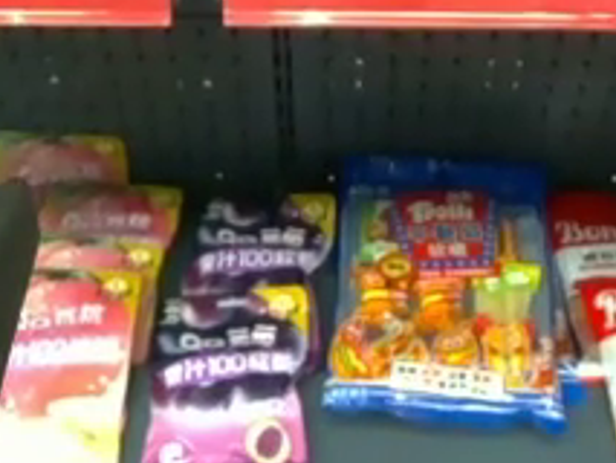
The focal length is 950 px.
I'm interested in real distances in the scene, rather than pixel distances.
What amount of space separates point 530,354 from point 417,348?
0.246ft

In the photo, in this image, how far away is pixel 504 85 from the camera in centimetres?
71.3

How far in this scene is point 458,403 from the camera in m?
0.60

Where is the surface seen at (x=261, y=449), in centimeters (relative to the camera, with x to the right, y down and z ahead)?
(-2.8, 13.8, 59.1)

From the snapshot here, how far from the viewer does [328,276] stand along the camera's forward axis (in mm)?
685

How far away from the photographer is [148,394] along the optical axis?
0.63 m

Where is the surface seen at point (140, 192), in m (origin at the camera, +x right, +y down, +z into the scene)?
(-0.130, -0.029, 0.743)

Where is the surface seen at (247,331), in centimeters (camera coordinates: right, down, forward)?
(-4.1, 7.0, 65.4)

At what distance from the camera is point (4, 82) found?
2.404ft

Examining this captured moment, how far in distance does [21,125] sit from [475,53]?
359 mm

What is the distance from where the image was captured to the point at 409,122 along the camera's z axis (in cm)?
73.5

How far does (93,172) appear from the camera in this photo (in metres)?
0.76

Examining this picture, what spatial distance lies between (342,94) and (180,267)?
0.18 m

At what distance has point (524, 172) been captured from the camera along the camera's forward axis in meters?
0.73

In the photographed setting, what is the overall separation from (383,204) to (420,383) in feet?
0.50

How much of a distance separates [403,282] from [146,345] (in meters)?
0.18

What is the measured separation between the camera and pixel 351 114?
0.73 meters

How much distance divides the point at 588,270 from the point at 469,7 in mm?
400
